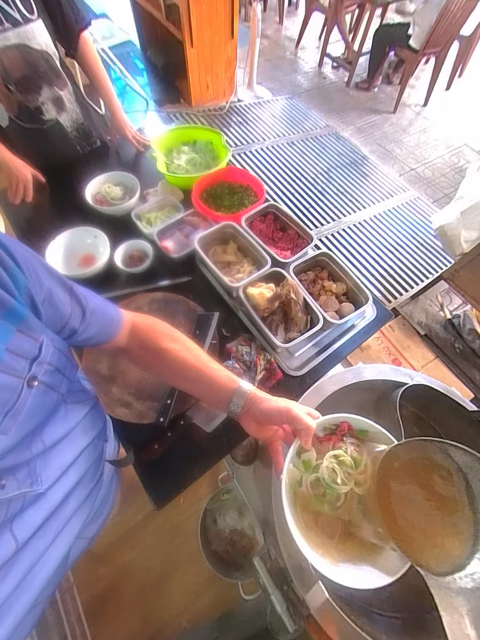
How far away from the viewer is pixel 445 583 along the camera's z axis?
0.951ft

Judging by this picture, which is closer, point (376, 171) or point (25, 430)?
point (25, 430)

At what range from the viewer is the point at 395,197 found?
2.05m

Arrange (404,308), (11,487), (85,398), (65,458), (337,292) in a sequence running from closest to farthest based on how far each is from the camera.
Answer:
1. (11,487)
2. (65,458)
3. (85,398)
4. (337,292)
5. (404,308)

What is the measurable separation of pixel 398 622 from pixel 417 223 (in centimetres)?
220.7

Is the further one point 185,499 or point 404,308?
point 404,308

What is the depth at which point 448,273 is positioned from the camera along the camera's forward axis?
128.2 centimetres

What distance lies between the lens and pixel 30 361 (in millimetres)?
237

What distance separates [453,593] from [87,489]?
44.0cm

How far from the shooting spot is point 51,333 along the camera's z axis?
264mm

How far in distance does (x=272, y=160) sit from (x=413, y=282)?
1331 millimetres

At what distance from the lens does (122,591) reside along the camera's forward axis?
3.335 feet

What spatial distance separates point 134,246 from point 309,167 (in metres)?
1.80

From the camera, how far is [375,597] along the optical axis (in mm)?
532

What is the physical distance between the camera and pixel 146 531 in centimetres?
110.1

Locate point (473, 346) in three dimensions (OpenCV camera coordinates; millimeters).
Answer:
(1237, 141, 1389)

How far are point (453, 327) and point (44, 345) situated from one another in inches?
71.61

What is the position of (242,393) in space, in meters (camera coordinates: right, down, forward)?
(0.004, 0.111, 0.397)

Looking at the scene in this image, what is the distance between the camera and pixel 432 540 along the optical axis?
1.068 ft

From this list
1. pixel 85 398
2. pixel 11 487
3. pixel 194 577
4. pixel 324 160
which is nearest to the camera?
pixel 11 487

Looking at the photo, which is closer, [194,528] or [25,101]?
[25,101]

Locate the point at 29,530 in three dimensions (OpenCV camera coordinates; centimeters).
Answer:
(-19.3, 19.3, 24.0)

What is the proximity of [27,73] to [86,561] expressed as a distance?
1673 mm
